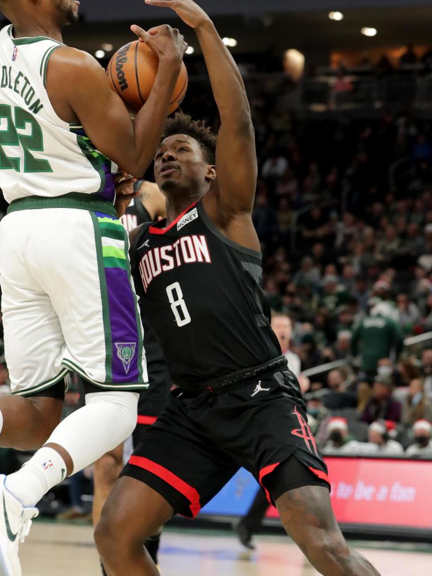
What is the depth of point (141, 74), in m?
4.238
